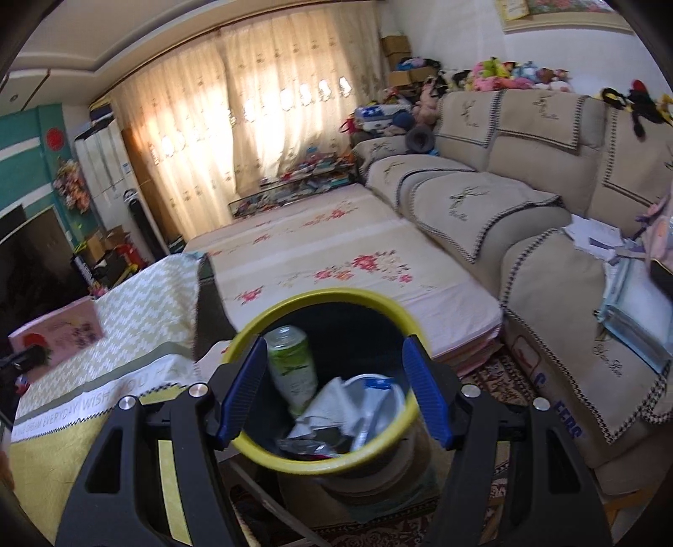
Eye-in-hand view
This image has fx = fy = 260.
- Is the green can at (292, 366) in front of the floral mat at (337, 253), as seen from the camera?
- Yes
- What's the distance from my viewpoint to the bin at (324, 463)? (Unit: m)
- Around 0.169m
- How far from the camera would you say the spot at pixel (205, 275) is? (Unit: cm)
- Around 50.1cm
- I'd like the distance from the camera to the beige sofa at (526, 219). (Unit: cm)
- Around 74.7cm
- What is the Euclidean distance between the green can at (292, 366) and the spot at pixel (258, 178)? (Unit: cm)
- Around 273.5cm
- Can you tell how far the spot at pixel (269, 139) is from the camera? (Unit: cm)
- Around 245.8cm
